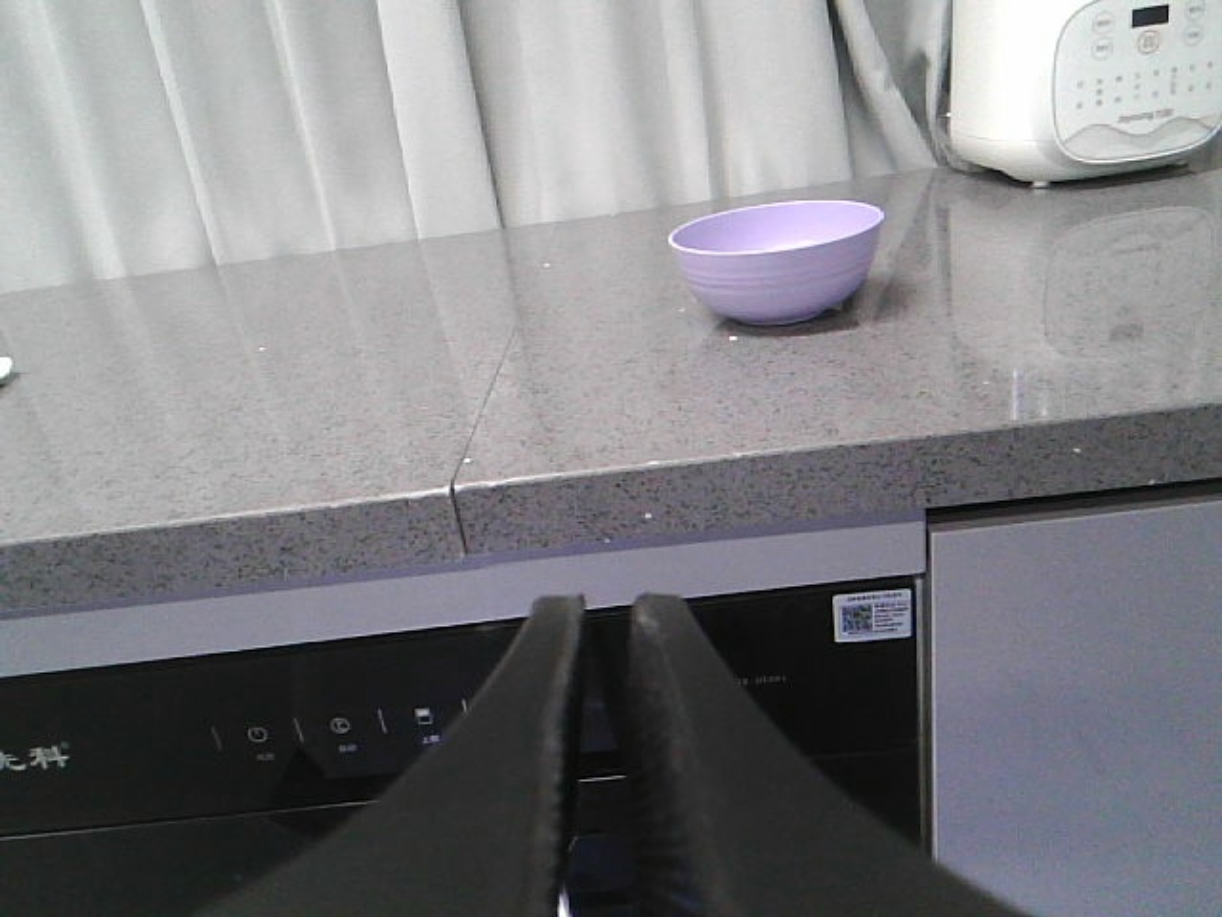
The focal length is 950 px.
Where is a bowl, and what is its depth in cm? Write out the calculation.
Pixel: (783, 262)
Edge pixels: (678, 262), (869, 262)
Size in the image = 869 - 678 = 191 px
Actual size ≈ 11.4 cm
Depth = focal length · actual size / size in the image = 950 · 11.4 / 191 = 56.7 cm
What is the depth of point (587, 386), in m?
0.549
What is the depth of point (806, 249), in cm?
54.0
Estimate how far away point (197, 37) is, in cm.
97.3
